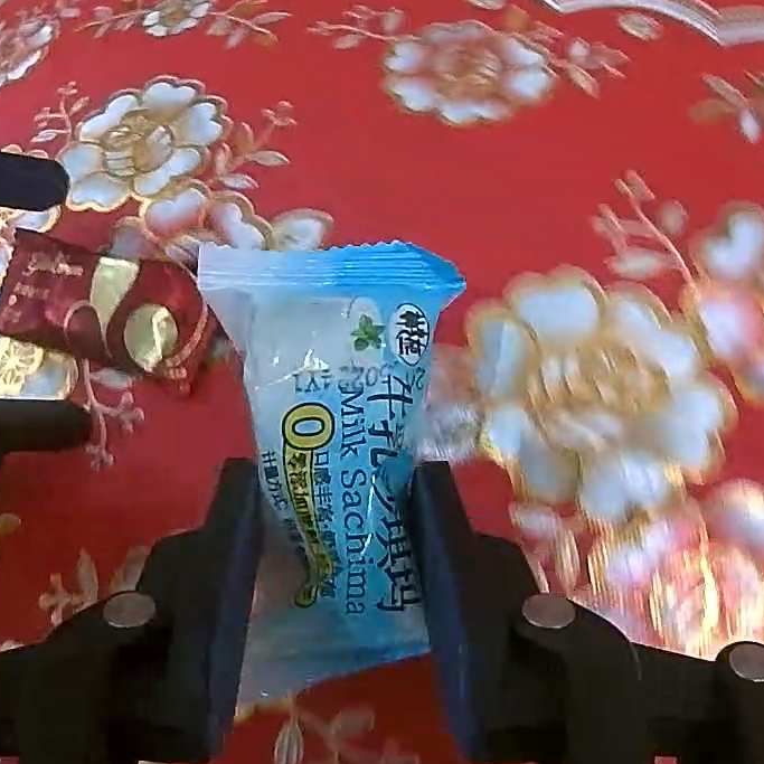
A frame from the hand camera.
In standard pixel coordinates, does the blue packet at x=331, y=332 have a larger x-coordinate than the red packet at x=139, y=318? yes
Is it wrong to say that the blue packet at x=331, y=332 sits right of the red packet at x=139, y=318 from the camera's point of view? no
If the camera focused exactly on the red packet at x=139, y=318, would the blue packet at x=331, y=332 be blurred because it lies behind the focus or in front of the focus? in front of the focus
